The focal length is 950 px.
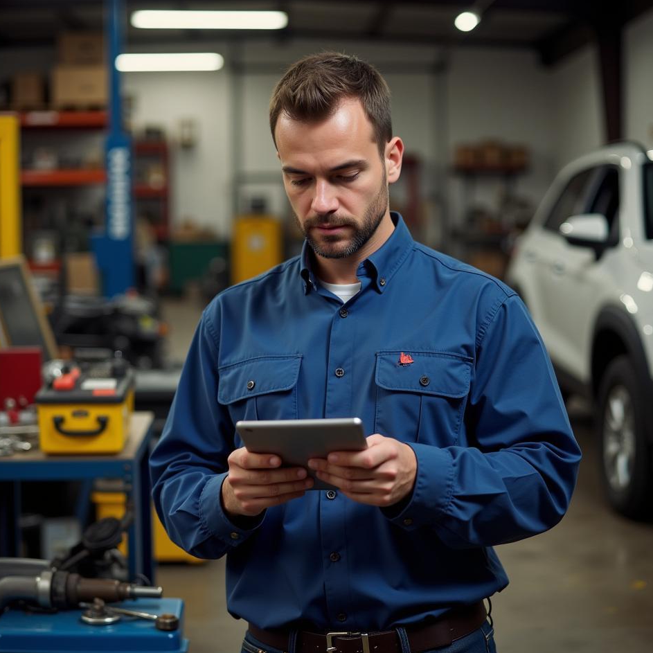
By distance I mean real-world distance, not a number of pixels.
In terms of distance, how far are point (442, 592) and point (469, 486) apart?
0.67ft

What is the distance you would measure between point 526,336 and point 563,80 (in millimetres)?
14854

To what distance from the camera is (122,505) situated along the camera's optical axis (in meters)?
3.49

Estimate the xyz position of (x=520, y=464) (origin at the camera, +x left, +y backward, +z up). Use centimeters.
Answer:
(-29, -140, -20)

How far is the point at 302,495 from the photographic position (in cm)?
142

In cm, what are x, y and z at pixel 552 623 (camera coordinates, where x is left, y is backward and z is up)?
(-80, -338, -106)

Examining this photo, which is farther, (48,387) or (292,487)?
(48,387)

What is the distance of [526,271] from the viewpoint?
19.0ft

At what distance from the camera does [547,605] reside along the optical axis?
355 centimetres

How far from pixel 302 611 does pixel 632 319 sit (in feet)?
9.75

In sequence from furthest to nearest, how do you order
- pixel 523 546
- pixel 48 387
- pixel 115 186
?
pixel 115 186 → pixel 523 546 → pixel 48 387

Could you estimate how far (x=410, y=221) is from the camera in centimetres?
1541

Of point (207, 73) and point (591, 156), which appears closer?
point (591, 156)

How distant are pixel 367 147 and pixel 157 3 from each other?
41.2 feet

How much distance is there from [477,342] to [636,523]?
3.28 meters

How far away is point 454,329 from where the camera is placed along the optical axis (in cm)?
147

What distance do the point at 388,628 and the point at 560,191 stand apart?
4.39m

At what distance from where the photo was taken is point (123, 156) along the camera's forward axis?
8.01m

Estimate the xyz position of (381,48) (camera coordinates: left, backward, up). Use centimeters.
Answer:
(-91, -1579, 461)

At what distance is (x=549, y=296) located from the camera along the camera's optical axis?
5323 mm

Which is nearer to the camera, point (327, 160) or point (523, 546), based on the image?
point (327, 160)

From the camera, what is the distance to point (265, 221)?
1476 centimetres

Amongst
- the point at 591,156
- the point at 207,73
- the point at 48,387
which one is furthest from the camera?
the point at 207,73
